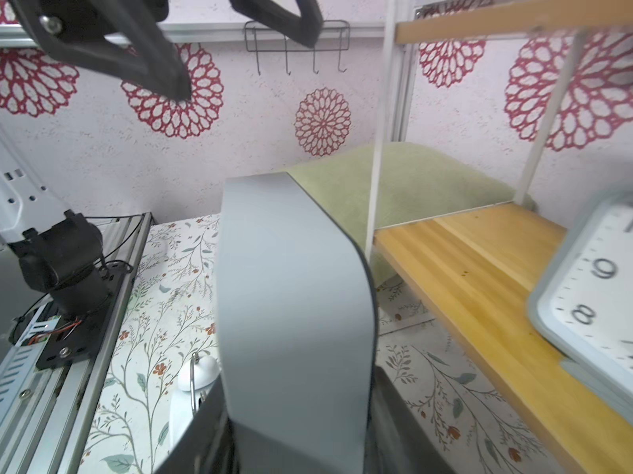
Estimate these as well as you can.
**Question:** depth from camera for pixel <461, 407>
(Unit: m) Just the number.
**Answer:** 0.307

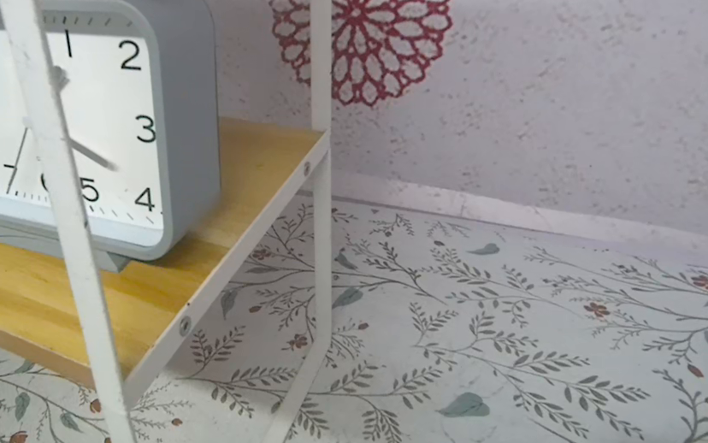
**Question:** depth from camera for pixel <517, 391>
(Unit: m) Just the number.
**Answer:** 0.413

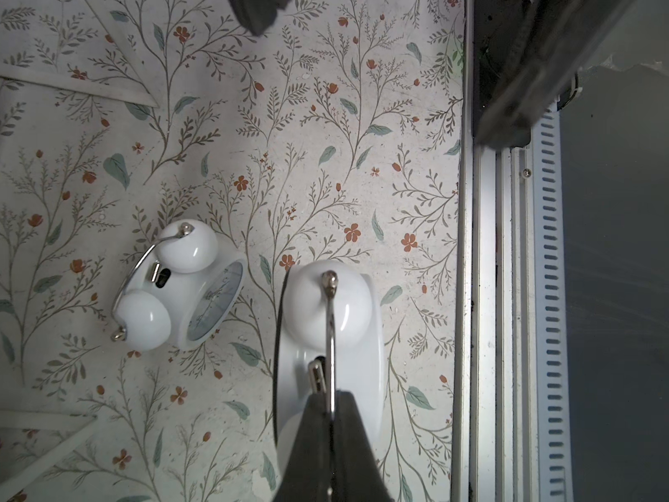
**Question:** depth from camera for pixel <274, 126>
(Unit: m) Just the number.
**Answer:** 0.297

